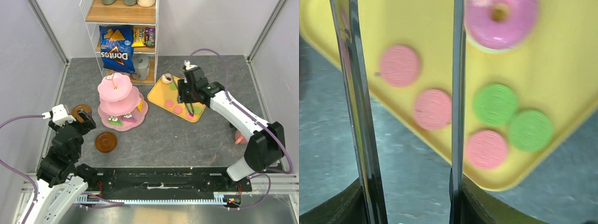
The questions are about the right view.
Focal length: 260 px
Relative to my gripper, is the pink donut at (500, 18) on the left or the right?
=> Right for the pink donut at (500, 18).
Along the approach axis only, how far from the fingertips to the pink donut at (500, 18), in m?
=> Looks like 0.154 metres.
